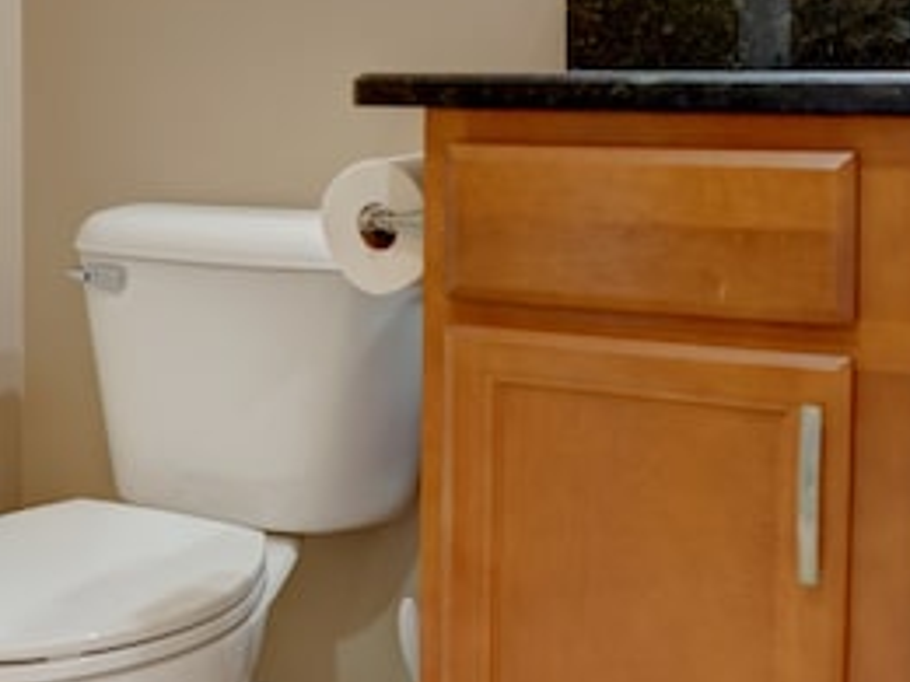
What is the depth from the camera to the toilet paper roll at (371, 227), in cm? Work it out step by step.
Edge pixels: (376, 157), (376, 297)
Actual size parallel to the image plane ~ 13.2 cm
Size in pixels = 297 - 157 = 140 px
Focal length ~ 1480 px
Depth = focal length * actual size / size in pixels = 1480 * 13.2 / 140 = 139.5 cm
